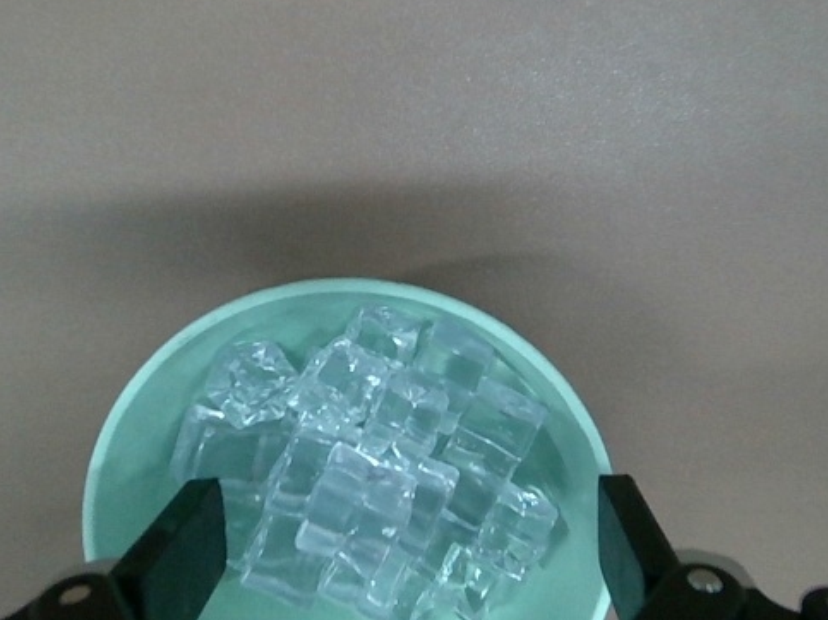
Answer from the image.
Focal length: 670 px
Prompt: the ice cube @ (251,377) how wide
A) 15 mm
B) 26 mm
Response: B) 26 mm

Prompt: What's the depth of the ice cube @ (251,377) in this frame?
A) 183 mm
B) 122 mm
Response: A) 183 mm

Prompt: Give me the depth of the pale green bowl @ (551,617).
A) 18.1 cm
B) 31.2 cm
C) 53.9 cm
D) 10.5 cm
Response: A) 18.1 cm

